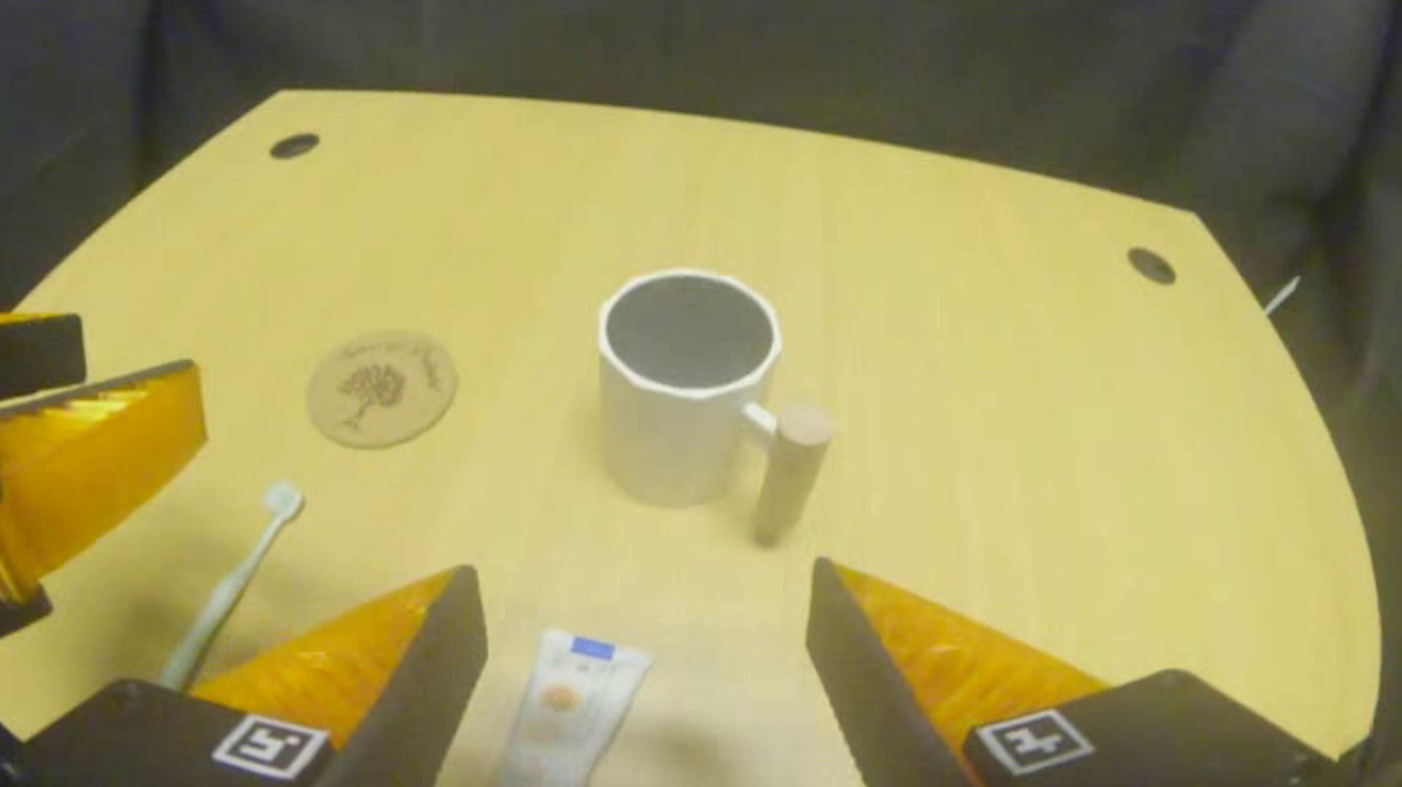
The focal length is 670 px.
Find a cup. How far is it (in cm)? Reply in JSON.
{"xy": [683, 319], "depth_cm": 29.7}
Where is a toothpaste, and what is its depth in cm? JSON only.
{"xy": [583, 683], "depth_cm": 23.5}
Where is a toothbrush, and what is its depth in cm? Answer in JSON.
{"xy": [285, 499], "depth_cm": 29.9}
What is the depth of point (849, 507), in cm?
30.6
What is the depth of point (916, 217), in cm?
51.1
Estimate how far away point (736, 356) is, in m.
0.290
